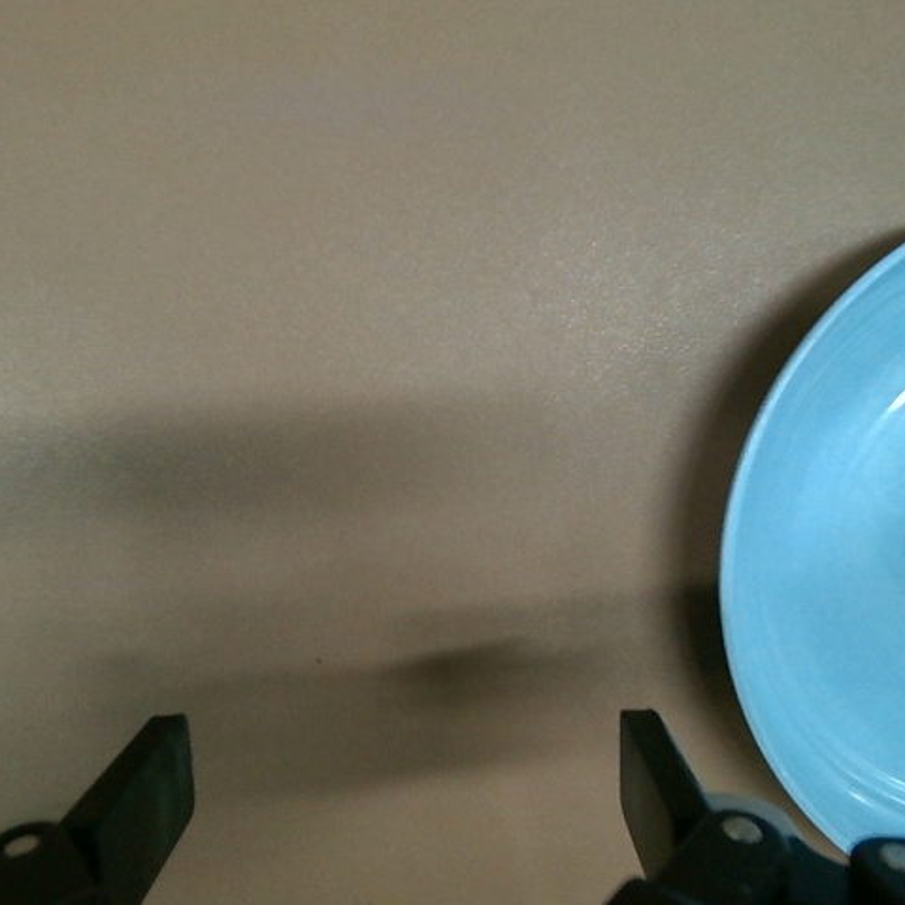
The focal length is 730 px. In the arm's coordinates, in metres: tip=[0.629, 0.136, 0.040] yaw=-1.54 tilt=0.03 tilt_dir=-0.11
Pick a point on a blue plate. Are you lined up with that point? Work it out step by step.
Blue plate: pixel (828, 623)
Going straight down, the gripper lands at: (415, 652)
Offset right in the picture ≈ 0.115 m
Offset up in the picture ≈ 0.007 m
Picture right, in the arm's axes = (cos(yaw), sin(yaw)) = (cos(-1.54), sin(-1.54)) = (0.031, -1.000)
Picture up, in the arm's axes = (-sin(yaw), cos(yaw)) = (1.000, 0.031)
Move = offset right * picture right + offset up * picture up = 0.115 * (0.031, -1.000) + 0.007 * (1.000, 0.031) = (0.011, -0.115) m
Target = tip + move = (0.629, 0.136) + (0.011, -0.115) = (0.640, 0.021) m
Distance to move = sqrt(0.011^2 + (-0.115)^2) = 0.116 m
Lined up (within 0.02 m)? 0.116 >= 0.02, so no
